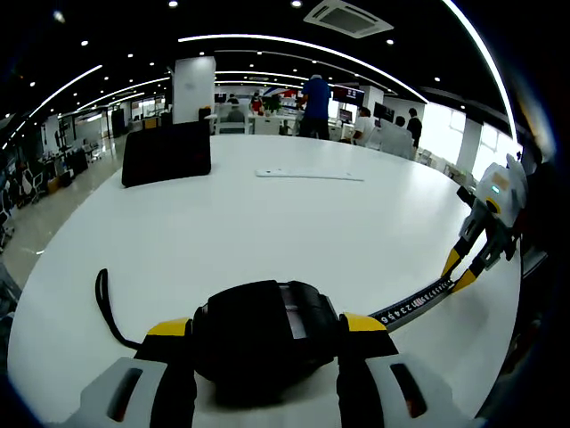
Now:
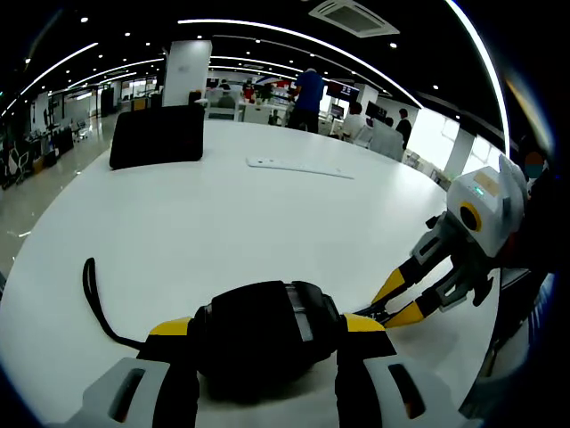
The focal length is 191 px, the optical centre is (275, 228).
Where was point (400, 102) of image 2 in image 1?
[406, 100]
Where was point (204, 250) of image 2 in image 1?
[212, 259]
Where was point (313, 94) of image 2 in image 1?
[320, 101]
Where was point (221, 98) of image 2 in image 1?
[230, 112]
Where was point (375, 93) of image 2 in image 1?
[380, 93]
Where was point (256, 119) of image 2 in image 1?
[266, 131]
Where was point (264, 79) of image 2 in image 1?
[271, 91]
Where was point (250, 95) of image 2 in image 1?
[259, 108]
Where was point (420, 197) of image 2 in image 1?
[435, 194]
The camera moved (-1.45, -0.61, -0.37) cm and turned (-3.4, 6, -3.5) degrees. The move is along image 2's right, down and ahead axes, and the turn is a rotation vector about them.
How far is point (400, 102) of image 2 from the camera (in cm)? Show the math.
Match in image 1: (406, 100)
Lens distortion: too large to triangulate
Depth by eye ≈ 419.5 cm
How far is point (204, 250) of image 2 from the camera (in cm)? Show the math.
Match in image 1: (212, 259)
Lens distortion: small
Corrected for the turn = (212, 259) rotated by (3.4, -6, 3.5) degrees = (188, 244)
Parallax in x = 188 - 204 = -16 px
Pixels from centre = 188 - 275 = -87 px
Depth = (focal length × move right - pixels from centre × move ahead) / parallax = (191 × (-1.45) - (-87) × (-0.37)) / (-16) = (-276.95 - 32.19) / (-16) = -309.14 / (-16) = 19.3 cm
